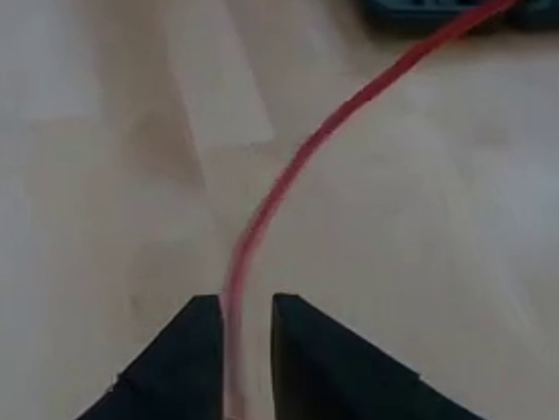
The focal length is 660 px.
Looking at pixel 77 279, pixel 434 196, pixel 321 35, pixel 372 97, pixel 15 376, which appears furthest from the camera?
pixel 321 35

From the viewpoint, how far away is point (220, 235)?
0.31 metres

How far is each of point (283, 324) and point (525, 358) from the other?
229 millimetres

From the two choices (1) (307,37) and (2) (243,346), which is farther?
(1) (307,37)

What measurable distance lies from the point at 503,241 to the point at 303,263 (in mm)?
98

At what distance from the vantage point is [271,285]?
0.977 ft

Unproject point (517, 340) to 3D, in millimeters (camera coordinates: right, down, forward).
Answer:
(101, 56, 298)

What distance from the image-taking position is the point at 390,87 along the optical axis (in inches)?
15.20

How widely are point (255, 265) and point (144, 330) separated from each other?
2.33 inches

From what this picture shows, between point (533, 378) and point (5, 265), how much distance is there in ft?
0.76

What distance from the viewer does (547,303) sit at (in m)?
0.31

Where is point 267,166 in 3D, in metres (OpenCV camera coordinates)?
(-0.007, -0.022, 0.340)

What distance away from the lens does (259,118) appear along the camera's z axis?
1.177 ft

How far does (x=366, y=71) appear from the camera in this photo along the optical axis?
0.39m

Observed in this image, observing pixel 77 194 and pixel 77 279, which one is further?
pixel 77 194

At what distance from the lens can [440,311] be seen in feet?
0.99

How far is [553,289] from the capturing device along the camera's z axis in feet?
1.04
